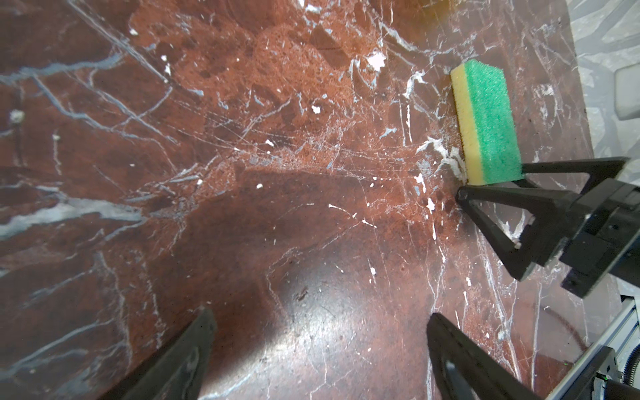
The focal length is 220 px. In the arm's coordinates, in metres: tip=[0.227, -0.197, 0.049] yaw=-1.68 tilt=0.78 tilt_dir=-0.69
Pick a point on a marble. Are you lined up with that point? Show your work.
Marble: pixel (232, 168)
Where the gripper would land, going straight down: (284, 302)
Offset right in the picture ~ -0.033 m
Offset up in the picture ~ 0.070 m
Picture right, in the arm's axes = (cos(yaw), sin(yaw)) = (cos(-1.68), sin(-1.68)) = (-0.109, -0.994)
Picture up, in the arm's axes = (-sin(yaw), cos(yaw)) = (0.994, -0.109)
Move = offset right * picture right + offset up * picture up = -0.033 * (-0.109, -0.994) + 0.070 * (0.994, -0.109) = (0.073, 0.025) m
New position = tip + move = (0.227, -0.197) + (0.073, 0.025) = (0.300, -0.172) m
Distance to move = sqrt(0.073**2 + 0.025**2) = 0.077 m
Lined up (within 0.02 m)? 0.077 >= 0.02, so no
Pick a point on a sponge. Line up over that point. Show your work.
Sponge: pixel (483, 106)
Where the gripper would land, going straight down: (284, 302)
Offset right in the picture ~ 0.194 m
Offset up in the picture ~ 0.155 m
Picture right, in the arm's axes = (cos(yaw), sin(yaw)) = (cos(-1.68), sin(-1.68)) = (-0.109, -0.994)
Picture up, in the arm's axes = (-sin(yaw), cos(yaw)) = (0.994, -0.109)
Move = offset right * picture right + offset up * picture up = 0.194 * (-0.109, -0.994) + 0.155 * (0.994, -0.109) = (0.133, -0.210) m
New position = tip + move = (0.227, -0.197) + (0.133, -0.210) = (0.360, -0.407) m
Distance to move = sqrt(0.133**2 + (-0.210)**2) = 0.249 m
Lined up already (within 0.02 m)? 0.249 >= 0.02, so no
